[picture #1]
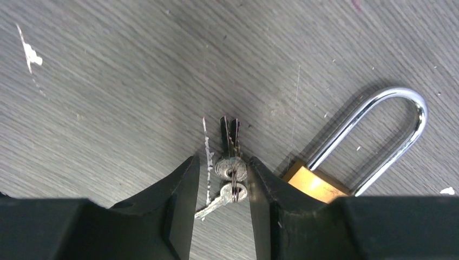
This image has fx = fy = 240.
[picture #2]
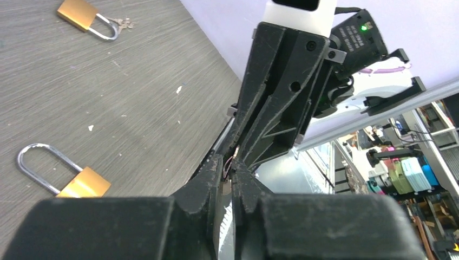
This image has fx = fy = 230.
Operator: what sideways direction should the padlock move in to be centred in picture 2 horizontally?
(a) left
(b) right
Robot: (b) right
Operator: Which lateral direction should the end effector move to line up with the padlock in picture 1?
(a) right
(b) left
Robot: (a) right
